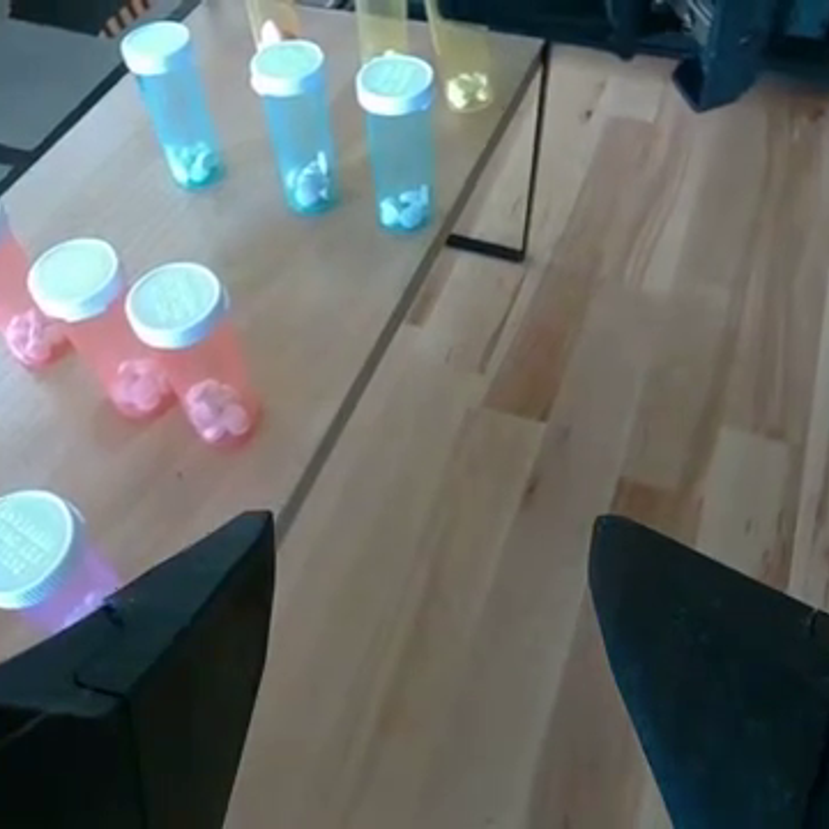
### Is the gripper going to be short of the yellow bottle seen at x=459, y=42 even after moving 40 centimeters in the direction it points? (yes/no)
No.

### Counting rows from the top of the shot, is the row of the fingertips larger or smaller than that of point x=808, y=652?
Smaller.

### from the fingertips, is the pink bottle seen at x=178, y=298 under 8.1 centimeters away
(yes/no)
No.

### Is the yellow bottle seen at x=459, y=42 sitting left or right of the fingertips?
Right.

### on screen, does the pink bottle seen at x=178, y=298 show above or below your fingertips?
Above.

